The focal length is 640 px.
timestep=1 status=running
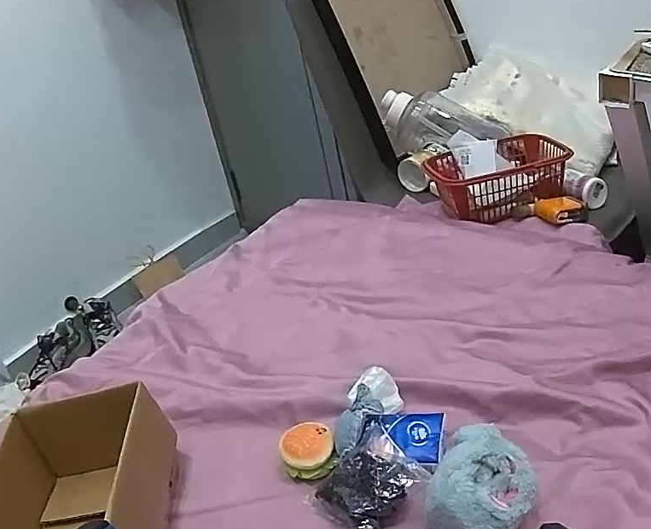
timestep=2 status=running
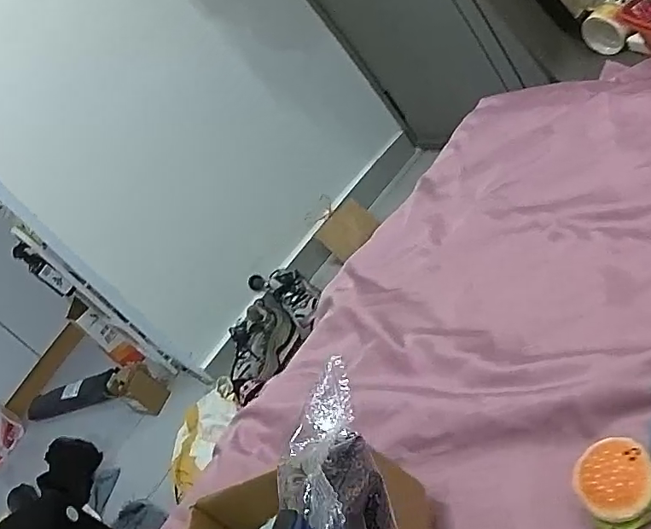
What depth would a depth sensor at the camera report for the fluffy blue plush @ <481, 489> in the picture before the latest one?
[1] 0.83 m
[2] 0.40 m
2
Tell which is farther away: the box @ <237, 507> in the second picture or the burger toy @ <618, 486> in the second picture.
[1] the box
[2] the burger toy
1
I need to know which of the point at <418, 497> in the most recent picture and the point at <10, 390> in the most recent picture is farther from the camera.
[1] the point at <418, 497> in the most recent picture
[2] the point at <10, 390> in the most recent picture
2
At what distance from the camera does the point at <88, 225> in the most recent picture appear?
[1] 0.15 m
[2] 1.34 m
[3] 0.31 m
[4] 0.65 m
2
